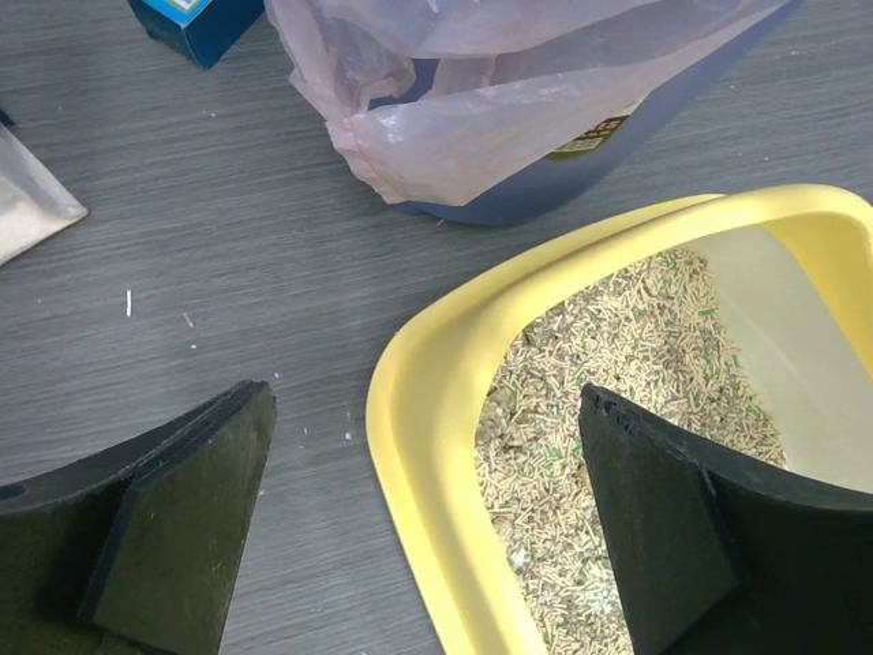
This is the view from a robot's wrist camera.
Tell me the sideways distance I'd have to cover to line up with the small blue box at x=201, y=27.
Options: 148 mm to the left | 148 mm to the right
148 mm to the left
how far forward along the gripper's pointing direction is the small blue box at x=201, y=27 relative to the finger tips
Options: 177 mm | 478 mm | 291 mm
291 mm
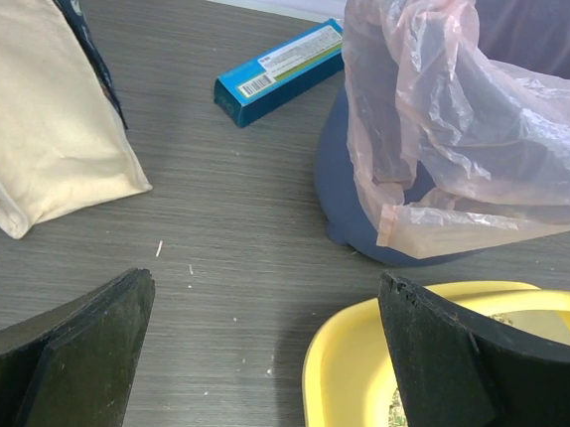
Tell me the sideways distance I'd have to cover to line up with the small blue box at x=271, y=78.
3 mm to the right
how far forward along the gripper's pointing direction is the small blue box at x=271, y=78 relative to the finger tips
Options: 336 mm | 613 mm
336 mm
